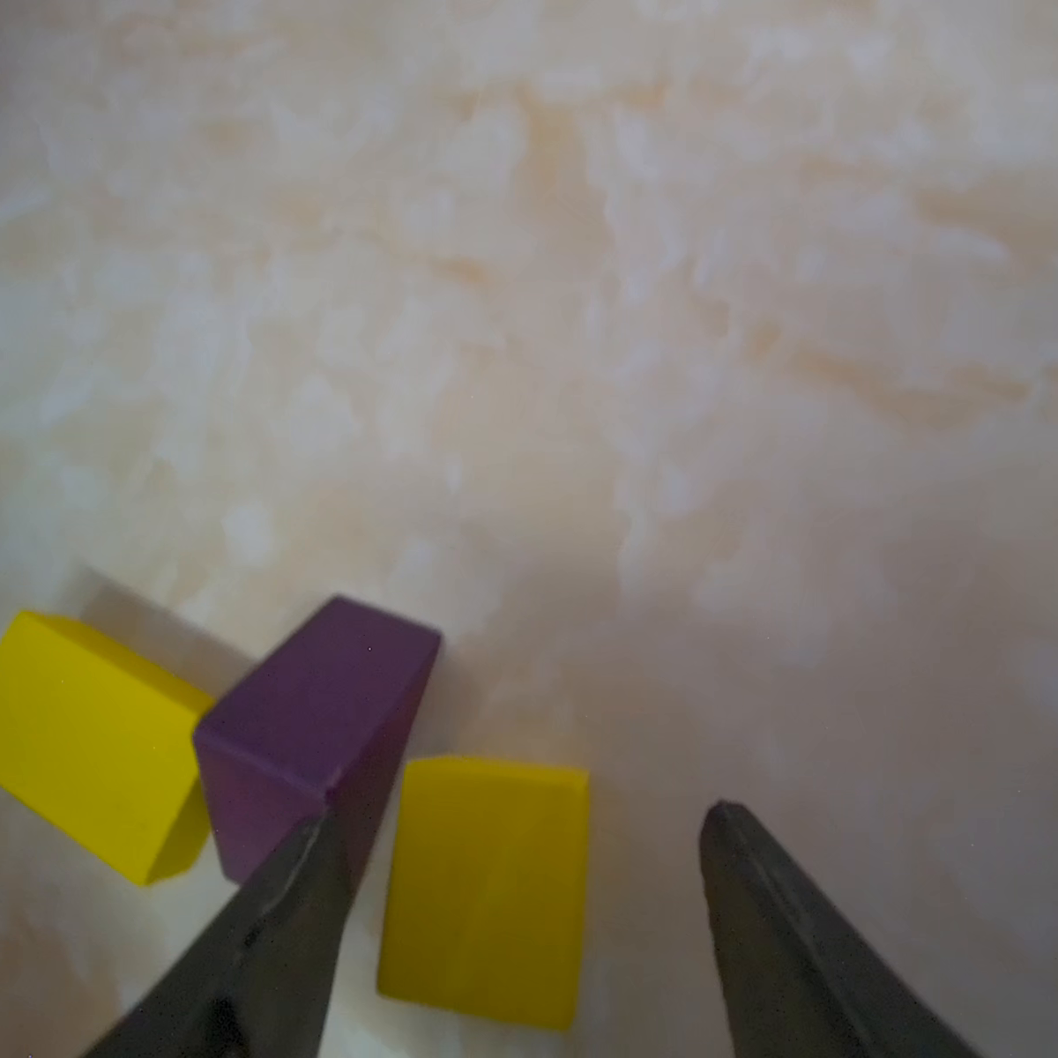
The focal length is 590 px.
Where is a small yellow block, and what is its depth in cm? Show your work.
Location: (488, 857)
Opposite edges: (391, 877), (584, 901)
Apparent size = √((584 − 391)² + (901 − 877)²) = 194 px
Real size ≈ 3.0 cm
Depth = focal length × real size / apparent size = 590 × 3.0 / 194 = 9.1 cm
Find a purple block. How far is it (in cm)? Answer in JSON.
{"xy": [301, 740], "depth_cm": 10.3}
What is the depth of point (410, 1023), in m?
0.110
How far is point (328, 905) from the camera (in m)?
0.084
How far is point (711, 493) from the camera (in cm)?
13.1
